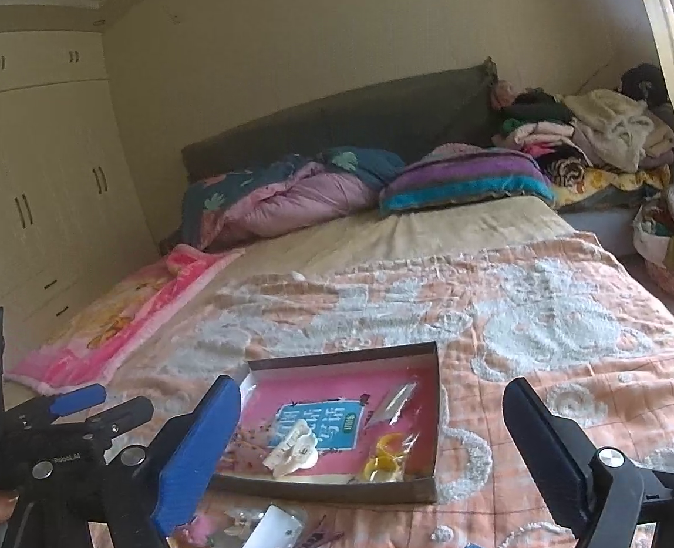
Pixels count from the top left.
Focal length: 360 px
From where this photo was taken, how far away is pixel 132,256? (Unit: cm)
267.6
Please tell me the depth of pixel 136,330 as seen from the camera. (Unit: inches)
34.9
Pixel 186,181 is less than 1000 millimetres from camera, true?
no
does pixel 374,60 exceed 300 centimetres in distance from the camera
no
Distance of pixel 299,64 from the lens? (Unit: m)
2.149
